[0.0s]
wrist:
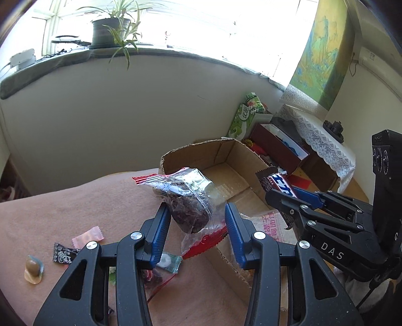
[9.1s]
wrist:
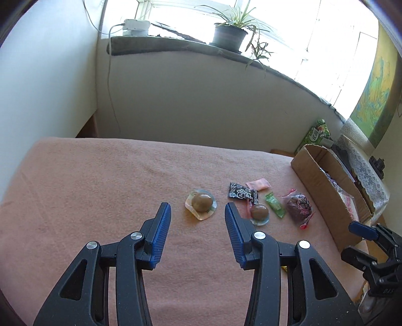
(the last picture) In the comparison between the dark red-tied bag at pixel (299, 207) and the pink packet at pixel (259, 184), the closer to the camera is the dark red-tied bag.
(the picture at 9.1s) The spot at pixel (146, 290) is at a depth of 4 inches.
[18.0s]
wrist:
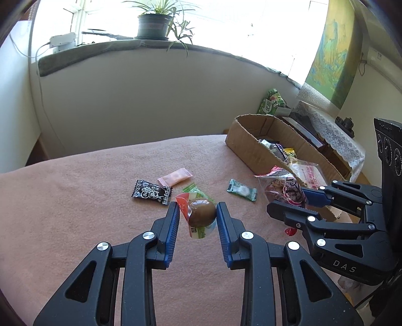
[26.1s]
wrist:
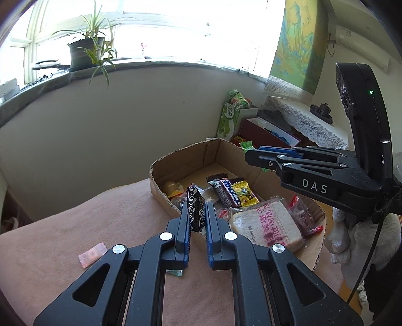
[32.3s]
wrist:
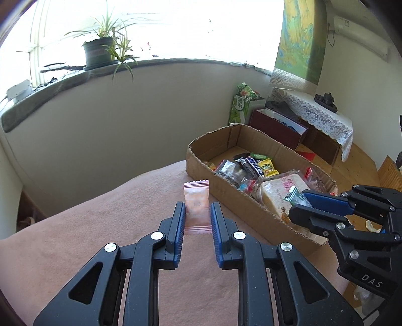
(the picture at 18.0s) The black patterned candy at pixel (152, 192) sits 8 inches from the camera.
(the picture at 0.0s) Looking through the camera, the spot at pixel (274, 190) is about 6 inches away.
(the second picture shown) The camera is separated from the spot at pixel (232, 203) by 5 inches.
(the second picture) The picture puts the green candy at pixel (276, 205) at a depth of 9 inches.
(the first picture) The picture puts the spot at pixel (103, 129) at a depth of 20 inches.
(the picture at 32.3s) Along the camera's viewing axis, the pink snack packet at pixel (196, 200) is 5 inches out.
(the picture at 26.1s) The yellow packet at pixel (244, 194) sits 9 inches from the camera.
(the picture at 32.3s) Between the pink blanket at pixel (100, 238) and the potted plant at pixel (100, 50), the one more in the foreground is the pink blanket.
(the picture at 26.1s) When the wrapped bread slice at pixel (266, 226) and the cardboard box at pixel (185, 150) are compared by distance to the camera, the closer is the wrapped bread slice.
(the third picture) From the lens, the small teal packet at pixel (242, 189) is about 9 inches away.
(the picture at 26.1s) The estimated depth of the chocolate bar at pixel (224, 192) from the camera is 10 inches.
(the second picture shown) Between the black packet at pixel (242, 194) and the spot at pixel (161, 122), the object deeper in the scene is the spot at pixel (161, 122).
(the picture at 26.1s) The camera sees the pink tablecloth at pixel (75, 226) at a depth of 7 inches.
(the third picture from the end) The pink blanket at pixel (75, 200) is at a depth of 6 inches.
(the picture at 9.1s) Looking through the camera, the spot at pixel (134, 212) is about 7 inches away.
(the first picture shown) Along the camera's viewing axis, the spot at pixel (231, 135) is 35 inches out.
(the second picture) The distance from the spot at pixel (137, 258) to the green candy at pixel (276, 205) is 9 inches.
